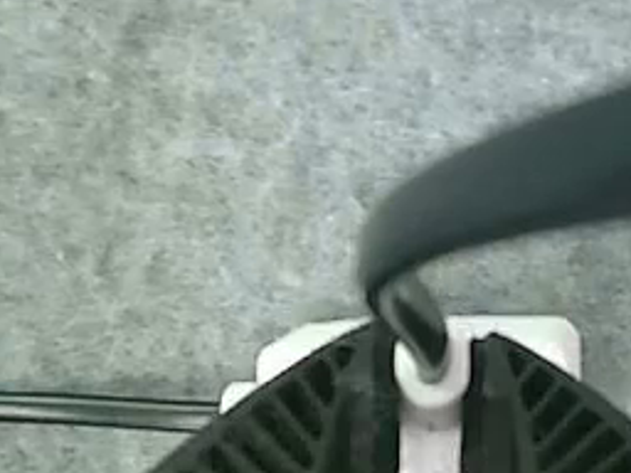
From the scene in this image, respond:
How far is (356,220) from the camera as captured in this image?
0.19m

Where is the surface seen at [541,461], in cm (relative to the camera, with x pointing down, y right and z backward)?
(2.2, 2.2, -10.8)

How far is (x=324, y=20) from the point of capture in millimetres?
186

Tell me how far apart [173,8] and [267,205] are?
0.118 feet

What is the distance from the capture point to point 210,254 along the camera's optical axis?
194 mm

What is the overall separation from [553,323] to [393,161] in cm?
3.8

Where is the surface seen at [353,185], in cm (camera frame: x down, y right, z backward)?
(-0.8, 0.6, -18.8)

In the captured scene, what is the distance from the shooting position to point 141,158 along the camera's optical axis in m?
0.19

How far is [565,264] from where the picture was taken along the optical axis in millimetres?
183

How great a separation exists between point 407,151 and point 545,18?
32 millimetres

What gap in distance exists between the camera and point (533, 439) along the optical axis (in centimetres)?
11.0

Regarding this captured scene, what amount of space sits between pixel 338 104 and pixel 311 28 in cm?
1.3

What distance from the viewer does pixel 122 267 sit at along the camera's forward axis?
19.7cm

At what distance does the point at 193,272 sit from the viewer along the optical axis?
195mm

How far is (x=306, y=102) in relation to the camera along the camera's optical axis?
188 millimetres

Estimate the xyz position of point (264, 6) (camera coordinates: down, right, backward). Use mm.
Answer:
(-38, -8, -187)

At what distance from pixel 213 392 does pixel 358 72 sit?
0.198 ft
